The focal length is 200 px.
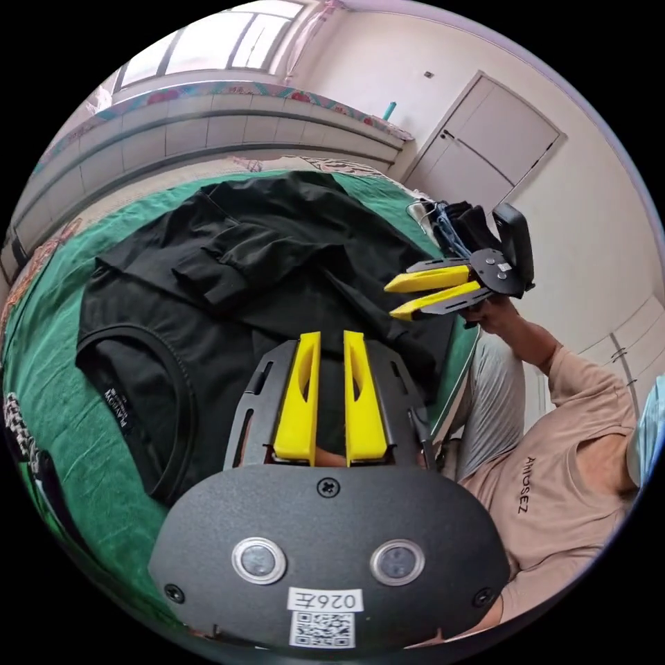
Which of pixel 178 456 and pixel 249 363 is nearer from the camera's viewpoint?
pixel 178 456

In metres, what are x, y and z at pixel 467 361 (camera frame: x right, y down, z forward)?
(0.363, 0.062, 0.466)

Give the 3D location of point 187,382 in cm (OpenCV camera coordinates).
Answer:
(-20.4, 5.9, 21.8)

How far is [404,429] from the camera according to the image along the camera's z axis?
6.9 centimetres

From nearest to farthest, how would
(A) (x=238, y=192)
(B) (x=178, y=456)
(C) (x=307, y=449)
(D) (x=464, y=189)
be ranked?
(C) (x=307, y=449), (B) (x=178, y=456), (A) (x=238, y=192), (D) (x=464, y=189)

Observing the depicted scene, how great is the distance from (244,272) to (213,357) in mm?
148

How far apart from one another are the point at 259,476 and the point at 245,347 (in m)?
0.26

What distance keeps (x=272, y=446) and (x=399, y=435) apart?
48 mm

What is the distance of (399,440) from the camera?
0.215 feet

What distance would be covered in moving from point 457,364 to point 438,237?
63.0 cm

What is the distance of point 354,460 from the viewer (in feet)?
0.20

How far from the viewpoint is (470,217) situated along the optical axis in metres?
0.67

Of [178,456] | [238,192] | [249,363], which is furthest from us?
[238,192]

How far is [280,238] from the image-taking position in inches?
14.59

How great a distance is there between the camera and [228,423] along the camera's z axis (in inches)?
8.75

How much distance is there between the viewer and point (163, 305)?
0.813 feet

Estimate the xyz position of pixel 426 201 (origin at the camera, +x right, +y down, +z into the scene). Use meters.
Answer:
(0.444, -0.675, 0.759)

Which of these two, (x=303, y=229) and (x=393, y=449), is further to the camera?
(x=303, y=229)

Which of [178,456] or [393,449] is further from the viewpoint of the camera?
[178,456]

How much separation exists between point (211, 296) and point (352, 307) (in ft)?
0.85

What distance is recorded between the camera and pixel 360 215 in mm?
512

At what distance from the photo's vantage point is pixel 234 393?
0.25 m

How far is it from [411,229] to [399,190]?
1.591 feet
